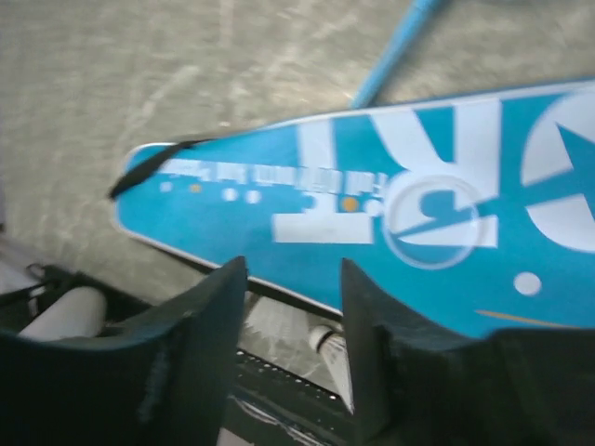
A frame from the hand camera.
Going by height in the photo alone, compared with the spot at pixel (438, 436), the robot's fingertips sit higher.
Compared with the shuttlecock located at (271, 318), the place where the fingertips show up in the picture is higher.
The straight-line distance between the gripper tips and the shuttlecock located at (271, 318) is 21 cm.
